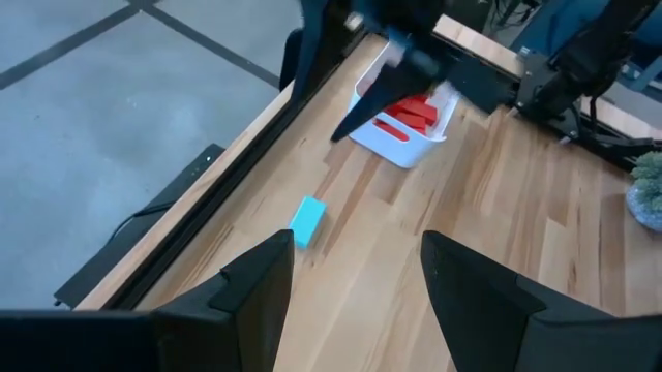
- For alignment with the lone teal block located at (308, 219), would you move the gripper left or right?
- left
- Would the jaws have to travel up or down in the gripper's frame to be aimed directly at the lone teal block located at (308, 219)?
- down
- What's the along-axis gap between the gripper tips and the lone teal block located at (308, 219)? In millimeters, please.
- 273 mm
